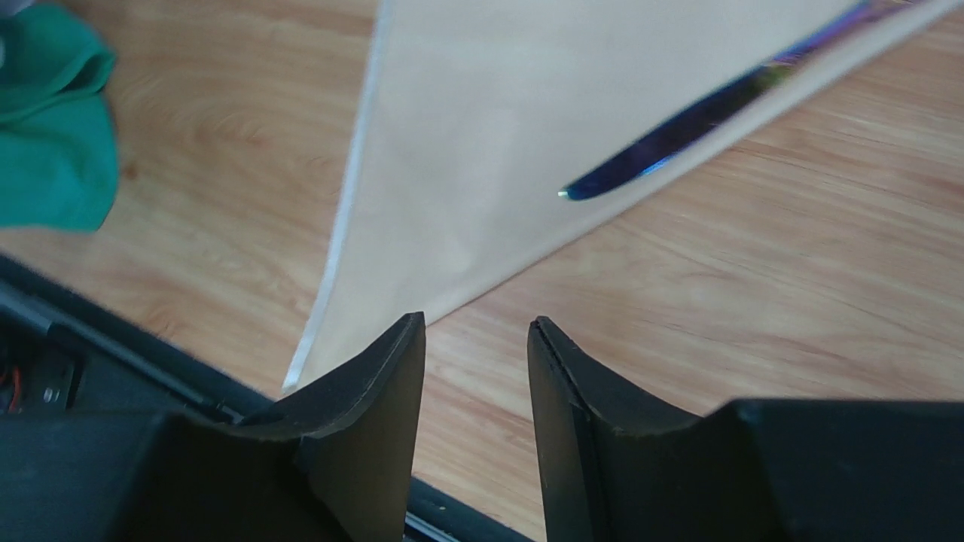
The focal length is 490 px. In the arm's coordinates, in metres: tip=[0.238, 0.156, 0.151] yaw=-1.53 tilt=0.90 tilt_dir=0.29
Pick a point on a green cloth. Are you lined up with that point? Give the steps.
Green cloth: at (51, 124)
Going straight down, the gripper lands at: (550, 294)
Error right in the image ≈ -0.397 m
Error up in the image ≈ 0.134 m
Image right, in the arm's axes = (cos(yaw), sin(yaw)) = (cos(-1.53), sin(-1.53)) = (0.041, -0.999)
Image up, in the arm's axes = (-sin(yaw), cos(yaw)) = (0.999, 0.041)
Move = error right × image right + error up × image up = -0.397 × (0.041, -0.999) + 0.134 × (0.999, 0.041) = (0.118, 0.402) m
Target = tip + move = (0.238, 0.156) + (0.118, 0.402) = (0.356, 0.558) m
Length of the move = √(0.118² + 0.402²) = 0.419 m
Lined up (within 0.02 m)? 0.419 ≥ 0.02, so no
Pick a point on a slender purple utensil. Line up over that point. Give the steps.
Slender purple utensil: at (707, 117)
Going straight down, the gripper lands at: (550, 294)
Error right in the image ≈ 0.085 m
Error up in the image ≈ 0.095 m
Image right, in the arm's axes = (cos(yaw), sin(yaw)) = (cos(-1.53), sin(-1.53)) = (0.041, -0.999)
Image up, in the arm's axes = (-sin(yaw), cos(yaw)) = (0.999, 0.041)
Move = error right × image right + error up × image up = 0.085 × (0.041, -0.999) + 0.095 × (0.999, 0.041) = (0.098, -0.081) m
Target = tip + move = (0.238, 0.156) + (0.098, -0.081) = (0.336, 0.075) m
Length of the move = √(0.098² + (-0.081)²) = 0.127 m
Already lined up (within 0.02 m)? 0.127 ≥ 0.02, so no
